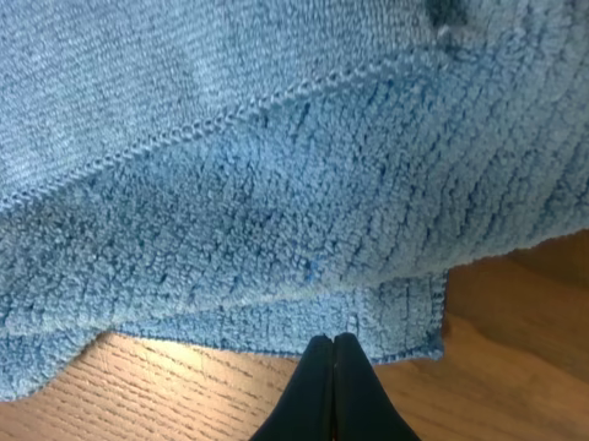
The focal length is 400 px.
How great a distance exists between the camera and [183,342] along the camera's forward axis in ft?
0.44

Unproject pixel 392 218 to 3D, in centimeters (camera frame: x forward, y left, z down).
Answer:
(9.6, -2.4, 0.0)

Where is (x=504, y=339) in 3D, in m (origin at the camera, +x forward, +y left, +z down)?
(0.122, -0.067, 0.038)

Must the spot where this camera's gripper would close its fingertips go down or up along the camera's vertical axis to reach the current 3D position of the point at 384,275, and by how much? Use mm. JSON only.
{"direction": "up", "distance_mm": 20}

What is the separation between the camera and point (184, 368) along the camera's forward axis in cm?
14.1

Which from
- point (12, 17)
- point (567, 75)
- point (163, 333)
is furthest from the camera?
point (163, 333)

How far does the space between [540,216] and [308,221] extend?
57 mm

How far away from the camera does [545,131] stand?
0.09 metres

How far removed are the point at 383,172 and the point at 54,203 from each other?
0.09 m

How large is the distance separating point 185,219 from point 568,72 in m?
0.10

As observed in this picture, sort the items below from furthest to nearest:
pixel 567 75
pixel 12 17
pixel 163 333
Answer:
pixel 163 333, pixel 12 17, pixel 567 75

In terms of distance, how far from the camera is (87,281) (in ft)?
0.37

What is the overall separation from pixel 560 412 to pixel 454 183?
9.2cm

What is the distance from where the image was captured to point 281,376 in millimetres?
135

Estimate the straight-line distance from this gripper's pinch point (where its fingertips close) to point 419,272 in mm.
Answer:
33

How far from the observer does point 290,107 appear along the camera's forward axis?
3.75 inches

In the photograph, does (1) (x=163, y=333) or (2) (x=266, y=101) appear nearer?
(2) (x=266, y=101)

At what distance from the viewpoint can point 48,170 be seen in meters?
0.11

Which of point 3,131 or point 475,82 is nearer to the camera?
point 475,82

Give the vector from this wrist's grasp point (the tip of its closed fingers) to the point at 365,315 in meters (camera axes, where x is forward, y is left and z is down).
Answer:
(0.023, -0.013, -0.006)

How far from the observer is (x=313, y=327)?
0.12 metres

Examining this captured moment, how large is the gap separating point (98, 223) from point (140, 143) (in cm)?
2.7

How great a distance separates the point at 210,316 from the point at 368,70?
0.09m

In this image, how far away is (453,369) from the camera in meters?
0.13

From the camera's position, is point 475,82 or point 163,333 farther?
point 163,333

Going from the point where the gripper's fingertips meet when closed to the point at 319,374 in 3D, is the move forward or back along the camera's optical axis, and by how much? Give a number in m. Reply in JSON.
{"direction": "back", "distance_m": 0.022}

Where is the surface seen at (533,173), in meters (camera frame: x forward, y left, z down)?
(0.089, -0.056, -0.011)
